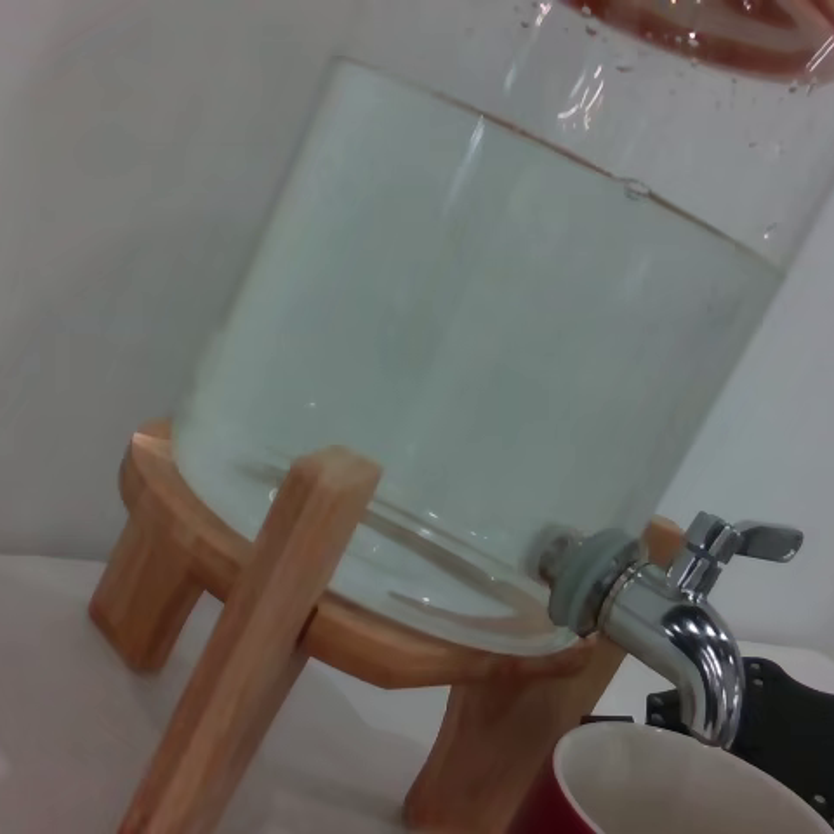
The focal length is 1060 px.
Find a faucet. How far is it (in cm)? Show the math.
Position in the image: (648, 608)
Endpoints: (538, 562), (727, 628)
Apparent span = √((727 − 538)² + (628 − 562)²) = 200 px
True span ≈ 5.1 cm
Depth = focal length × true span / apparent span = 1060 × 5.1 / 200 = 27.0 cm
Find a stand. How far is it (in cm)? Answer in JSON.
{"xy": [509, 704], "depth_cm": 35.7}
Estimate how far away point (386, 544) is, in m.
0.288
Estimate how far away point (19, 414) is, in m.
0.415
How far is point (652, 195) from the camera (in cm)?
25.8
